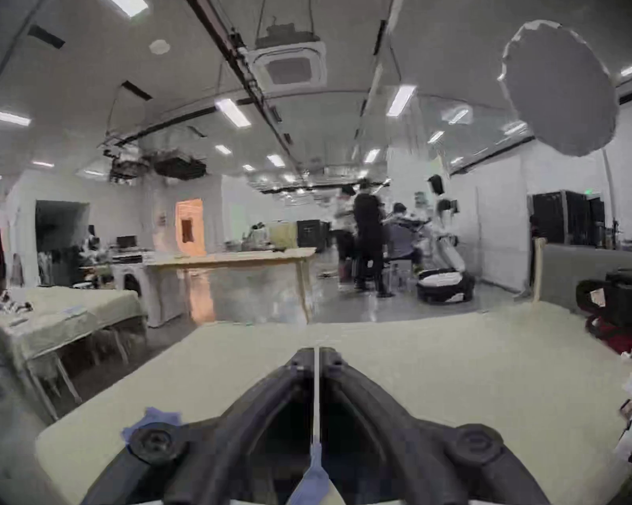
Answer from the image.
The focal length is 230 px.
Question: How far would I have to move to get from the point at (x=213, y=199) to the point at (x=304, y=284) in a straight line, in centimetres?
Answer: 600.0

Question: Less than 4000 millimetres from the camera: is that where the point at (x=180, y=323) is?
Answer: Yes.

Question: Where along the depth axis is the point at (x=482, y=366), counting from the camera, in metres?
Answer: 0.580

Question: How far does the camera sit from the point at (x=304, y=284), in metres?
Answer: 1.916

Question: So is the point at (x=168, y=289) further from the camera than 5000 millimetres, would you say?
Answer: No.

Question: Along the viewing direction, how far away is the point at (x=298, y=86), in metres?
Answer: 2.850

